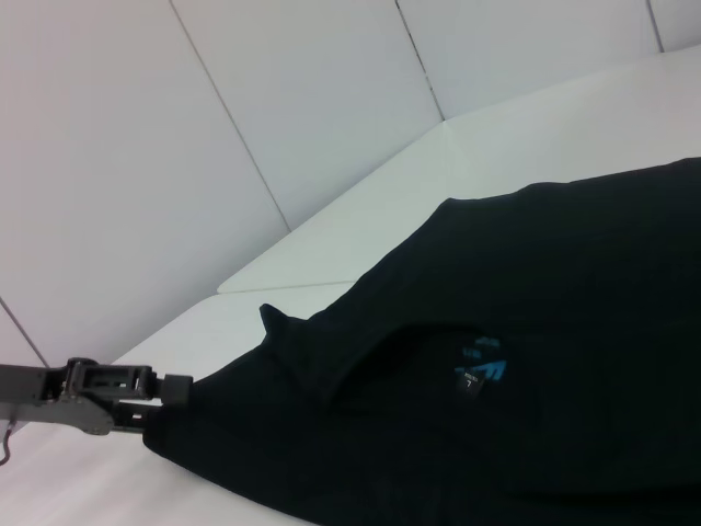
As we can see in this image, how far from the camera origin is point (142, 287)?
87.8cm

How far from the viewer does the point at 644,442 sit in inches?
11.44

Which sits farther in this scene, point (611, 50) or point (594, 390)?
point (611, 50)

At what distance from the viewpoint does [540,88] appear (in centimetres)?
104.9

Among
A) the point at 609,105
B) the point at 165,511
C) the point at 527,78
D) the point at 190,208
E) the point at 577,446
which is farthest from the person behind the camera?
the point at 527,78

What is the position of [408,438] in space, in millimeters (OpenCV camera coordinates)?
(29, 98, 374)

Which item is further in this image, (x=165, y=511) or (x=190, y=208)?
(x=190, y=208)

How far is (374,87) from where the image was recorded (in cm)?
112.1

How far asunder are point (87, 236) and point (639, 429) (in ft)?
2.354

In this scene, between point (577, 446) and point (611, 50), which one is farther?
point (611, 50)

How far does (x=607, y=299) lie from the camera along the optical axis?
40.9 centimetres

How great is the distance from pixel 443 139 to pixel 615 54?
0.914 ft

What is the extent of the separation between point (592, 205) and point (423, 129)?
663mm

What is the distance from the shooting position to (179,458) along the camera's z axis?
472 millimetres

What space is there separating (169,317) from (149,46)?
36.1 centimetres

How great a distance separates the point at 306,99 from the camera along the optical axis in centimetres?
103.9

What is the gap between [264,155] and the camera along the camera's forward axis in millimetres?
994

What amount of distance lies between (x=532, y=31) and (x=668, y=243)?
662mm

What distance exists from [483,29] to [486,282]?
672 millimetres

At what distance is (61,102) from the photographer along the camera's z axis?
81.9 cm

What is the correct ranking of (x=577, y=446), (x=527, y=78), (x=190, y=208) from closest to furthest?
1. (x=577, y=446)
2. (x=190, y=208)
3. (x=527, y=78)

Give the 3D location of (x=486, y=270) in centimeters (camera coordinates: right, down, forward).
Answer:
(10.5, 0.4, 53.6)

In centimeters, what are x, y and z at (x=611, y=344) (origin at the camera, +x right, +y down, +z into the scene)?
(13.9, 4.3, 36.6)
